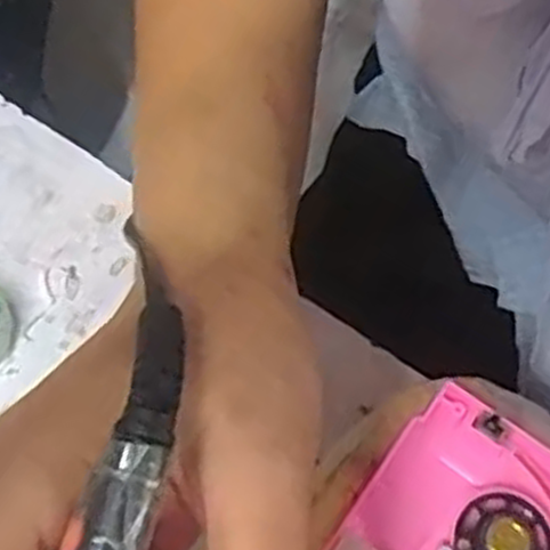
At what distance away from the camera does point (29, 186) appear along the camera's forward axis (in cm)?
36.9

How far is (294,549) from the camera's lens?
0.628ft

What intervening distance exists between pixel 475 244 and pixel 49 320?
7.04 inches

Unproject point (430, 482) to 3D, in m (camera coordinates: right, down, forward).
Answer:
(0.047, 0.061, 0.273)

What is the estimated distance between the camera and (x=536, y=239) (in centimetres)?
35.5

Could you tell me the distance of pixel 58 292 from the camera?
13.58 inches

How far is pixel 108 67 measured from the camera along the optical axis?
93.3 centimetres

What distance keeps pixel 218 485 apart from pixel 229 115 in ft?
0.419

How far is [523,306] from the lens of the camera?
375 millimetres

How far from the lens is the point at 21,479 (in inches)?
6.86

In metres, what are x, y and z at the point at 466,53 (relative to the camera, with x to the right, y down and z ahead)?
(0.062, -0.071, 0.270)

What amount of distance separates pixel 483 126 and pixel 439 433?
10.2 centimetres

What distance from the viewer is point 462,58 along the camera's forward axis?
0.274m

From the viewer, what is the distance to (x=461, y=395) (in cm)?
27.7

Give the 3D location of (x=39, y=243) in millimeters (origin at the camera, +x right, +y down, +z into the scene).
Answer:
(-93, -14, 356)
